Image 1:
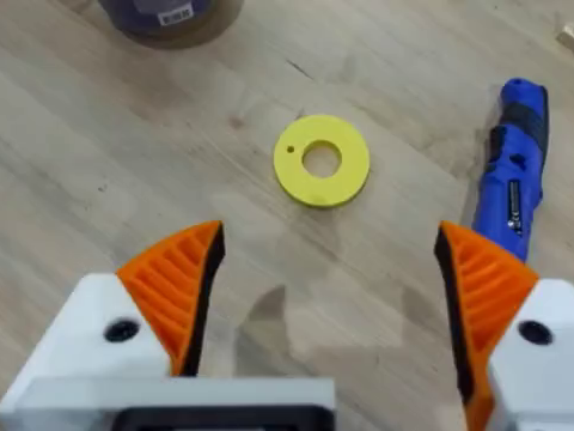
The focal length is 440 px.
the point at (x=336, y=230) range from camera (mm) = 402
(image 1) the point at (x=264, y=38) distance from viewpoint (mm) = 448
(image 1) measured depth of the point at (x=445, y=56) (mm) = 445
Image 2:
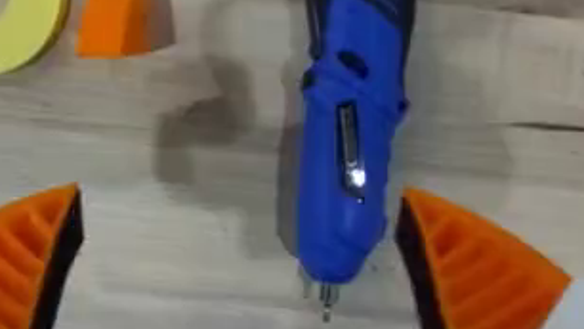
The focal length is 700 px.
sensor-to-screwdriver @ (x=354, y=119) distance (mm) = 351
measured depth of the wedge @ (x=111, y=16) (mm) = 302
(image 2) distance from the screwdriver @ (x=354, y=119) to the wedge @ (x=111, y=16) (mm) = 128
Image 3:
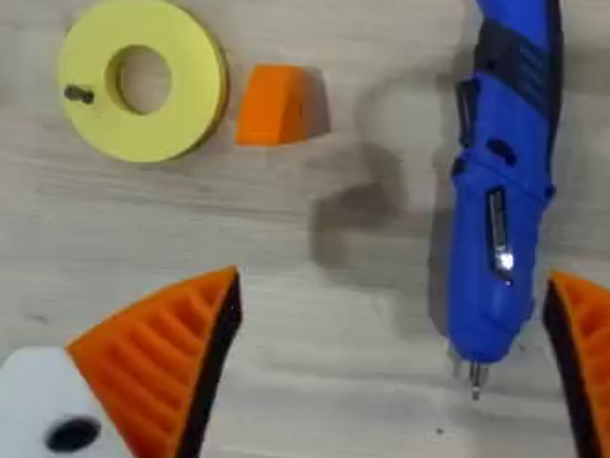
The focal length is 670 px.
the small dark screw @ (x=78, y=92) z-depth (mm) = 375
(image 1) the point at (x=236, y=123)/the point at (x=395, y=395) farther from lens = point at (x=236, y=123)
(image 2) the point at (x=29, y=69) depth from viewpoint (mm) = 375
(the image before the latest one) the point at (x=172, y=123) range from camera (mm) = 387
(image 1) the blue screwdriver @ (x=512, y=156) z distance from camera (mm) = 382
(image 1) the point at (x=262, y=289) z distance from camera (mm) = 390
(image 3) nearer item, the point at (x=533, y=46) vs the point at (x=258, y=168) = point at (x=533, y=46)
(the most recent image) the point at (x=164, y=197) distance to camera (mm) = 403
